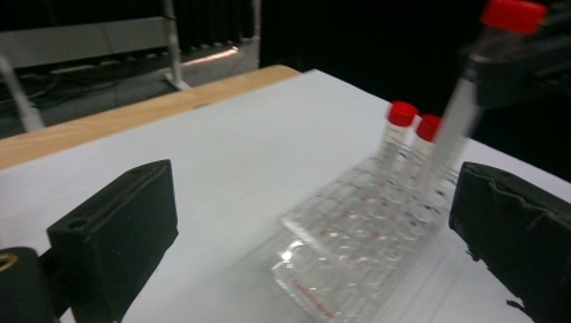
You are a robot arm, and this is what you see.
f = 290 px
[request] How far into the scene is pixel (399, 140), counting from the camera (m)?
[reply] Around 0.230 m
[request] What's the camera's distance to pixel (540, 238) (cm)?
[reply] Around 6.2 cm
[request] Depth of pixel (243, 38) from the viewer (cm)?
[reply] Around 251.1 cm
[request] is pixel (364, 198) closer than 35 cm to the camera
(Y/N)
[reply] Y
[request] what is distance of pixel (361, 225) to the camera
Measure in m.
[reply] Around 0.200 m
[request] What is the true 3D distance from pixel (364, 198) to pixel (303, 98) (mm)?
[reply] Around 302 mm
